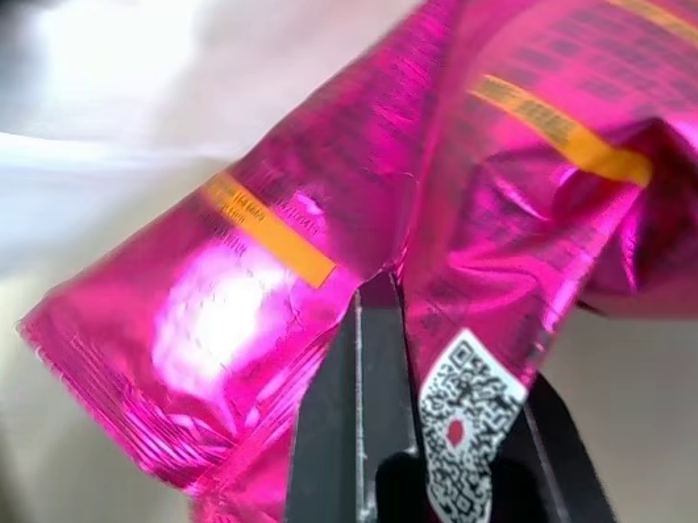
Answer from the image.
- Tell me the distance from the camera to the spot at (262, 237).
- The picture puts the spot at (262, 237) at a depth of 4.4 in.
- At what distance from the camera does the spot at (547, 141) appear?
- Judging by eye, the spot at (547, 141) is 2.5 in from the camera.
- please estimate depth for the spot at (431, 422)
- In this image, the depth of the spot at (431, 422) is roughly 2.4 in.
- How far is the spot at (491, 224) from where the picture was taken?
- The distance between the lens and the spot at (491, 224) is 2.5 in.
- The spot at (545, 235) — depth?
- The spot at (545, 235) sits 2.4 in from the camera.
